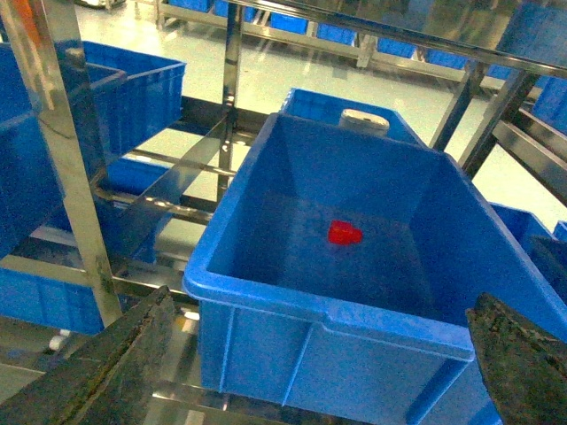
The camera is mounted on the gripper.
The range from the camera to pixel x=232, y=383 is 0.355 m.
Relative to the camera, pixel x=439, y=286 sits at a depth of 0.566 m.
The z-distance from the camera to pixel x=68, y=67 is 0.307 m.
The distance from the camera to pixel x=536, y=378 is 0.075 m.
